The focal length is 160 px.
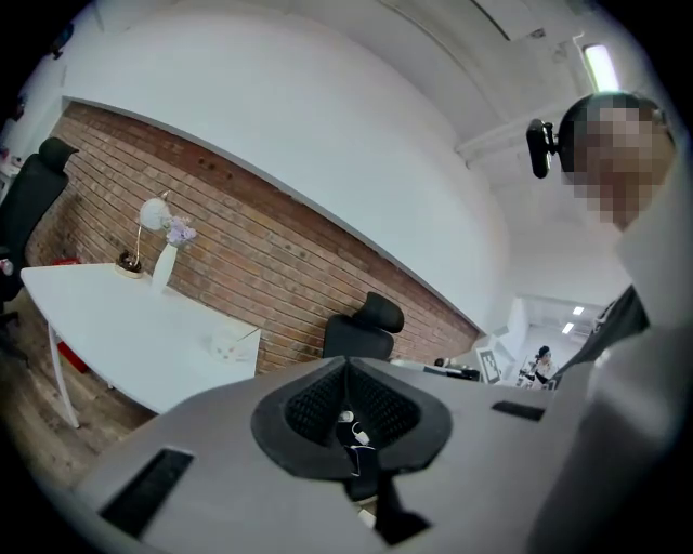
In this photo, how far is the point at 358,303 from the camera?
101.8 centimetres

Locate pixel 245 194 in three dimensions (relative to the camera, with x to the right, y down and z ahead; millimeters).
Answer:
(-509, -420, 691)

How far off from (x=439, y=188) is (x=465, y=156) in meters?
0.710

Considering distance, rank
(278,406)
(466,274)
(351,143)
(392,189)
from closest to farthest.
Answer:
1. (278,406)
2. (351,143)
3. (392,189)
4. (466,274)

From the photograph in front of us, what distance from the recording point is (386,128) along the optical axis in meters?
0.820

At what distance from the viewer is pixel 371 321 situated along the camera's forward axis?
33.95 inches

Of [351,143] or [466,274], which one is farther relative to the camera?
[466,274]

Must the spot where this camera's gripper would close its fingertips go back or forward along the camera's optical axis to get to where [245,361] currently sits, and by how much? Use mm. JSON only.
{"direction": "forward", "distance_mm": 362}

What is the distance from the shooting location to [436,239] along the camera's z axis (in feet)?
3.519

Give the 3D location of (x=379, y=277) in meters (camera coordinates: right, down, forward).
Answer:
(0.216, 0.000, 1.061)

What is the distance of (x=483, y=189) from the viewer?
1.390 metres

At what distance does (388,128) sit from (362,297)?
113.2cm

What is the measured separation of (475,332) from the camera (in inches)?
71.88

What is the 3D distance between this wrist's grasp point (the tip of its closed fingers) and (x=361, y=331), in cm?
85.9

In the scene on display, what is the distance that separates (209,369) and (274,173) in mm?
789

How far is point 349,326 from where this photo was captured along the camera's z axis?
0.885 meters

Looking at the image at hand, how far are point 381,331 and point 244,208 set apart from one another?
3.473 feet

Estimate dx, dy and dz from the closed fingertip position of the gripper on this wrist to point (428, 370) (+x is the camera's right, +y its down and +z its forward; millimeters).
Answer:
(93, 62, 64)

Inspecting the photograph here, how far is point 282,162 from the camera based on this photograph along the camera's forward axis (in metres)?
0.621

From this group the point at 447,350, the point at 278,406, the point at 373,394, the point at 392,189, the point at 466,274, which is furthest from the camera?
the point at 447,350

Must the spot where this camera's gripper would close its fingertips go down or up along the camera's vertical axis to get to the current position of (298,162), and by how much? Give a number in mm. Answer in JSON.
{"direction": "up", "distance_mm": 587}

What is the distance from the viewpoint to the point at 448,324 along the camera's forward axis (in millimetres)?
1474

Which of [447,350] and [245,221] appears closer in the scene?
[245,221]

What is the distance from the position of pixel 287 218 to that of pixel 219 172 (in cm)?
44.2

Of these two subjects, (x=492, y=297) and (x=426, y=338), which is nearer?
(x=426, y=338)

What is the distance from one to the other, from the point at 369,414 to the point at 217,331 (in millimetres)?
747

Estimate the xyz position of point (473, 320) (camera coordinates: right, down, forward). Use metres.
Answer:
(1.361, 0.466, 1.461)
